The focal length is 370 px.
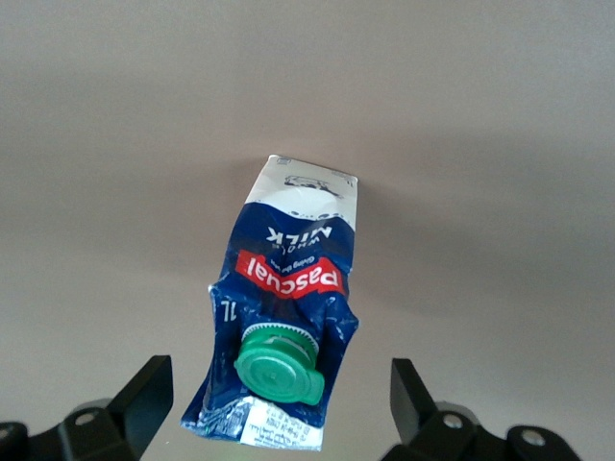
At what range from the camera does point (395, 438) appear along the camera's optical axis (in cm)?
44.7

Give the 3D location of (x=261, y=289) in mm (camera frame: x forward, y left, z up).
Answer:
(152, 20, -23)

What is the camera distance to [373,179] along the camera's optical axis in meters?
0.306

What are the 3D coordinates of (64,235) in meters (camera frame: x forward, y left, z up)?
(0.355, 0.236, -0.004)

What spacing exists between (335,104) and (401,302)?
0.634ft

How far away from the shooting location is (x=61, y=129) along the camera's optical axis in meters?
0.308

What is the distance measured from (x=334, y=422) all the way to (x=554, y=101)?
39.6cm

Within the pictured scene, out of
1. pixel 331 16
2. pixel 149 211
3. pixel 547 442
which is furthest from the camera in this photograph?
pixel 149 211

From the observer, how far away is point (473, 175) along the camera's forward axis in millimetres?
298

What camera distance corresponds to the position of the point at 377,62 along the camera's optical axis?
0.267 metres

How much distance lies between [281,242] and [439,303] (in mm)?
224

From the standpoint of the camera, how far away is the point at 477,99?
0.273 meters

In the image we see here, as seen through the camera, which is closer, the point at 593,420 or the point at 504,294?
the point at 504,294

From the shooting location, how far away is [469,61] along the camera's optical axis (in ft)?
0.860

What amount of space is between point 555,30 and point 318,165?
7.39 inches

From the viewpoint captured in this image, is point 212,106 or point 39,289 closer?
point 212,106

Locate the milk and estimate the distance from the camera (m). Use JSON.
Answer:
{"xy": [288, 308], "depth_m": 0.150}

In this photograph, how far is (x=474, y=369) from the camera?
1.275 ft
